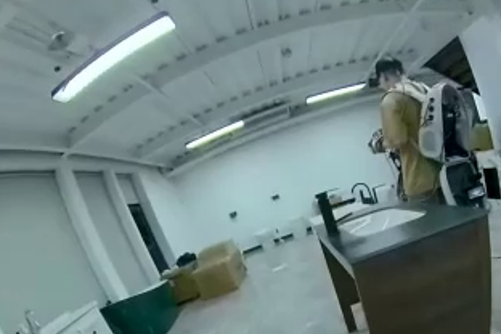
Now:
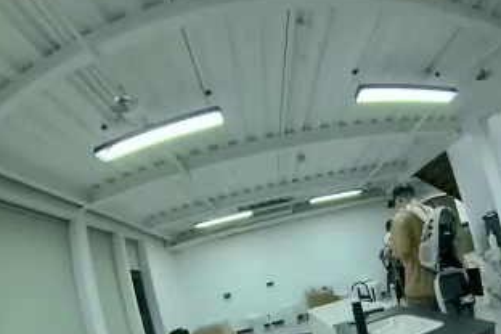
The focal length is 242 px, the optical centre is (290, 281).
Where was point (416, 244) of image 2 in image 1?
[414, 131]
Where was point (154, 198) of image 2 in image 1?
[136, 126]
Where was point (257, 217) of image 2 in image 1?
[252, 127]
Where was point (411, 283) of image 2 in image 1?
[410, 178]
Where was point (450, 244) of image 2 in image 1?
[453, 129]
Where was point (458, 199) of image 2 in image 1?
[476, 93]
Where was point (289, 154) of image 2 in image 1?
[271, 50]
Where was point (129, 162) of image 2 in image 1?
[95, 95]
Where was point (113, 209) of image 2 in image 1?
[95, 147]
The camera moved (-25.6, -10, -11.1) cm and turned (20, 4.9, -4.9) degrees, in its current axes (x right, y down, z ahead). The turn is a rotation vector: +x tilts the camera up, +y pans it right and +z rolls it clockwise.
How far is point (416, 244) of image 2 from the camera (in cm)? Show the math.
In image 1: (414, 131)
Lens distortion: too large to triangulate
Depth: about 162.9 cm
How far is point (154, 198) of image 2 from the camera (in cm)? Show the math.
In image 1: (136, 126)
Lens distortion: too large to triangulate
Depth: about 348.4 cm
